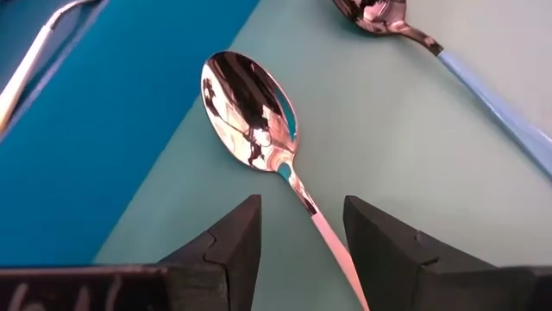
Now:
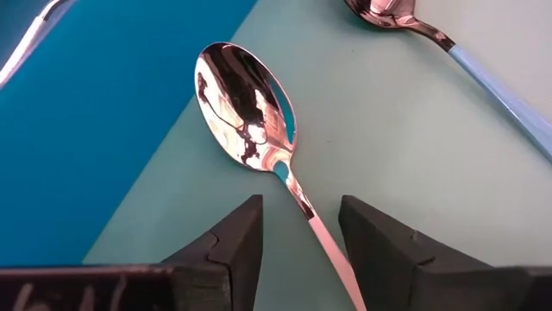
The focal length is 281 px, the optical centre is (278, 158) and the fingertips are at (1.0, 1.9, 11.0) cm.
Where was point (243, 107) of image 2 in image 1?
[249, 112]
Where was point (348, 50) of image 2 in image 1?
[343, 54]
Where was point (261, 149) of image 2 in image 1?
[266, 150]
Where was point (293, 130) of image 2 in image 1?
[294, 132]
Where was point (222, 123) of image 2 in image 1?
[229, 129]
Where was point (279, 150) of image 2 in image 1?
[282, 152]
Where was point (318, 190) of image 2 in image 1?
[320, 188]
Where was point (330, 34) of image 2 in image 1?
[325, 39]
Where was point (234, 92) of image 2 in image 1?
[238, 98]
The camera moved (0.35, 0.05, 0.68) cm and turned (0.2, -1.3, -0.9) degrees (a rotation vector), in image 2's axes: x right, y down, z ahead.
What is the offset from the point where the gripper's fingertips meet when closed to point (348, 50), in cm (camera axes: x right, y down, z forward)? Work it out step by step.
Match in image 1: (343, 54)
Lens distortion: small
With the camera's turn undone = (343, 54) rotated by (-0.2, 1.3, 0.9) degrees = (351, 56)
Parallax in y = 56 - 50 = 6 px, too small to triangulate
Estimated depth ≈ 12.4 cm
Right of the camera = (x - centre x) * depth / focal length = (348 - 278) * 12.4 / 281 = 3.1 cm
Down from the camera = (y - centre y) * depth / focal length = (50 - 158) * 12.4 / 281 = -4.8 cm
From the fingertips = (right, down, depth) - fingertips = (3.1, -4.8, 12.4) - (1.0, 1.9, 11.0) = (2.1, -6.7, 1.4) cm
Between the fingers? no
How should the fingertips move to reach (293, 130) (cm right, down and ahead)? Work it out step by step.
Match in image 1: (294, 132)
Lens distortion: small
With the camera's turn undone = (294, 132) rotated by (-0.2, 1.3, 0.9) degrees = (301, 133)
Parallax in x = 301 - 293 = 8 px, too small to triangulate
Estimated depth ≈ 11.0 cm
Right of the camera = (x - centre x) * depth / focal length = (293 - 278) * 11.0 / 281 = 0.6 cm
Down from the camera = (y - centre y) * depth / focal length = (130 - 158) * 11.0 / 281 = -1.1 cm
From the fingertips = (right, down, depth) - fingertips = (0.6, -1.1, 11.0) - (1.0, 1.9, 11.0) = (-0.4, -3.0, 0.0) cm
Between the fingers? no
